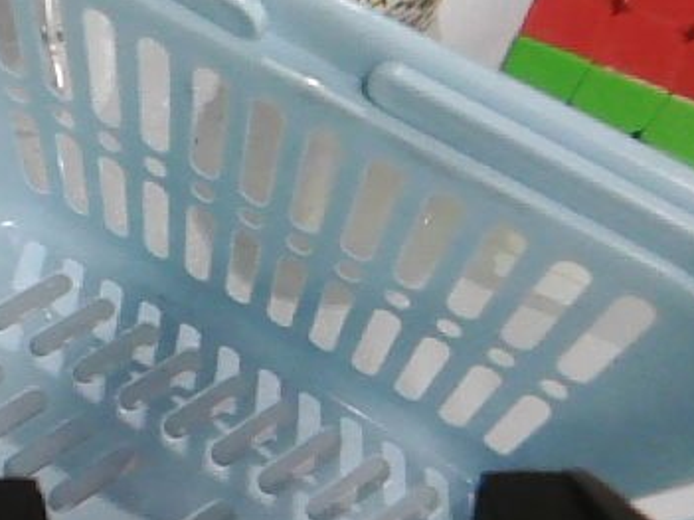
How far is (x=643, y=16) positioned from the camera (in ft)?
1.243

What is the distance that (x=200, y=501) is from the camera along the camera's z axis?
0.366 metres

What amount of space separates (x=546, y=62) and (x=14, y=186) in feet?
0.702

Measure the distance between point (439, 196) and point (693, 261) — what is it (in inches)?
2.50

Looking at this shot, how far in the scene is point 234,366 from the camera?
38.9cm

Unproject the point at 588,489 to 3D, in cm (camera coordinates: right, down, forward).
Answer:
(2.6, 2.5, 10.8)

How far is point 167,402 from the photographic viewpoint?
1.246 ft

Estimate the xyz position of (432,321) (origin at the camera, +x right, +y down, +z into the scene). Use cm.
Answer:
(2.7, 2.0, 31.7)

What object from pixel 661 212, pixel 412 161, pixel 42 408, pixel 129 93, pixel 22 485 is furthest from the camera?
pixel 42 408

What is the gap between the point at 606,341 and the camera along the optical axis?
281 millimetres

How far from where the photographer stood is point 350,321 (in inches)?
13.65

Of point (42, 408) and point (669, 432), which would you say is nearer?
point (669, 432)

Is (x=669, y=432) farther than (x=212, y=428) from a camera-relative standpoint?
No

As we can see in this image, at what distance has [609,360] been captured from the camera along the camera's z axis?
0.287 m

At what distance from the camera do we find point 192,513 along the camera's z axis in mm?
364

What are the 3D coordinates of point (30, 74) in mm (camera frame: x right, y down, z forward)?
(-103, -61, 312)

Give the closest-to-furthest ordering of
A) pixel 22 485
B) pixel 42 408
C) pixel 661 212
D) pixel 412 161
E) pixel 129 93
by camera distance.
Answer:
pixel 22 485 < pixel 661 212 < pixel 412 161 < pixel 129 93 < pixel 42 408

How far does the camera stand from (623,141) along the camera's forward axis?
0.237m

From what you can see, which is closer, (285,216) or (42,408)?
(285,216)

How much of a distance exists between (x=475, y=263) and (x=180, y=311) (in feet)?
0.501

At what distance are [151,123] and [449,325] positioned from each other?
11.5cm

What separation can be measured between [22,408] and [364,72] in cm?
20.6

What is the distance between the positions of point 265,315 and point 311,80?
5.64 inches
